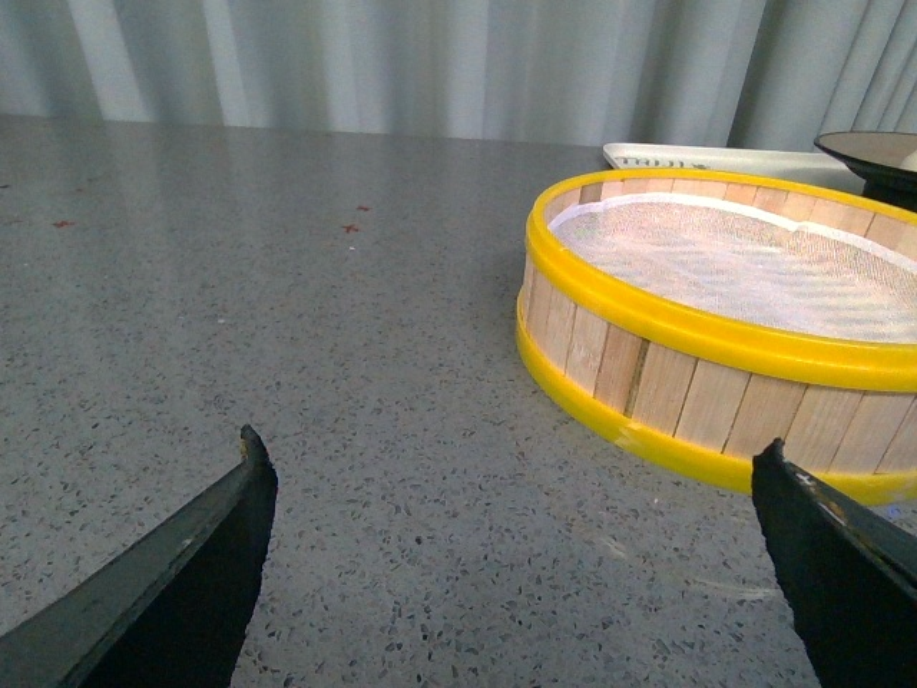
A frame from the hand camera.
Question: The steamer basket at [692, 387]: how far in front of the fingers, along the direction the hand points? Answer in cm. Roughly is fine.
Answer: 9 centimeters

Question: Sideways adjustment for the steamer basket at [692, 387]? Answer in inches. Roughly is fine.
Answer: 3 inches to the right

